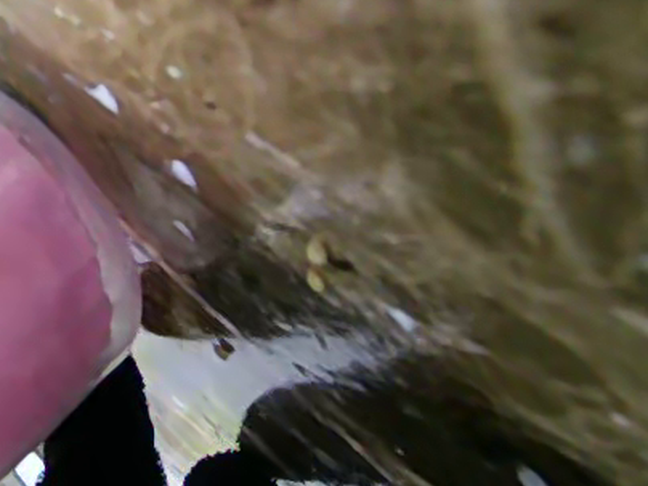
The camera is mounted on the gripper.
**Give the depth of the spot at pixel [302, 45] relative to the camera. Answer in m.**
approx. 0.067 meters

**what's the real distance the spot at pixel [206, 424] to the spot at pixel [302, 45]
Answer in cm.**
approx. 13.4 centimeters

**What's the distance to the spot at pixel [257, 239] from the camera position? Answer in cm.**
approx. 10.0 centimeters

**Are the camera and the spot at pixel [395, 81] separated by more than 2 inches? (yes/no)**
yes

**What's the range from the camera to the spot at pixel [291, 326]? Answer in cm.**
approx. 11.2 centimeters

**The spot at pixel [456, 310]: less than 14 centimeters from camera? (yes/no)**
yes

